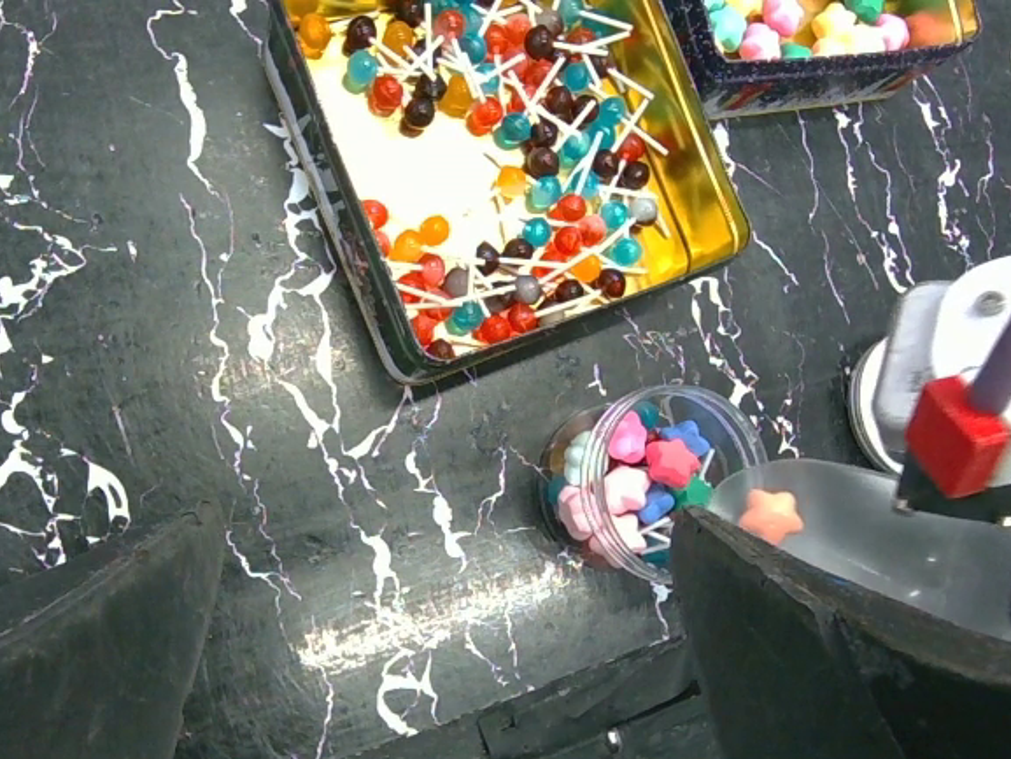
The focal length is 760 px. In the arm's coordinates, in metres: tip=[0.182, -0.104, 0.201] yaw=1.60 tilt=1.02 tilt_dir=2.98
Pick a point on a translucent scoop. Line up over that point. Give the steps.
Translucent scoop: at (931, 560)
Going straight down, the gripper lands at: (322, 514)
Gap right in the picture ~ 0.201 m
Gap up in the picture ~ -0.016 m
Picture right, in the arm's axes = (cos(yaw), sin(yaw)) = (cos(1.60), sin(1.60)) = (-0.029, 1.000)
Picture up, in the arm's axes = (-sin(yaw), cos(yaw)) = (-1.000, -0.029)
Move = gap right * picture right + gap up * picture up = 0.201 * (-0.029, 1.000) + (-0.016) * (-1.000, -0.029) = (0.010, 0.201) m
Target = tip + move = (0.182, -0.104) + (0.010, 0.201) = (0.192, 0.097) m
Length of the move = sqrt(0.010**2 + 0.201**2) = 0.201 m
Already lined up (within 0.02 m)? 0.201 >= 0.02, so no
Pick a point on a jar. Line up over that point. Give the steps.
Jar: at (663, 407)
Going straight down, the gripper lands at: (322, 514)
Gap right in the picture ~ 0.147 m
Gap up in the picture ~ 0.049 m
Picture right, in the arm's axes = (cos(yaw), sin(yaw)) = (cos(1.60), sin(1.60)) = (-0.029, 1.000)
Picture up, in the arm's axes = (-sin(yaw), cos(yaw)) = (-1.000, -0.029)
Move = gap right * picture right + gap up * picture up = 0.147 * (-0.029, 1.000) + 0.049 * (-1.000, -0.029) = (-0.053, 0.146) m
Target = tip + move = (0.182, -0.104) + (-0.053, 0.146) = (0.129, 0.042) m
Length of the move = sqrt((-0.053)**2 + 0.146**2) = 0.155 m
Already lined up (within 0.02 m)? 0.155 >= 0.02, so no
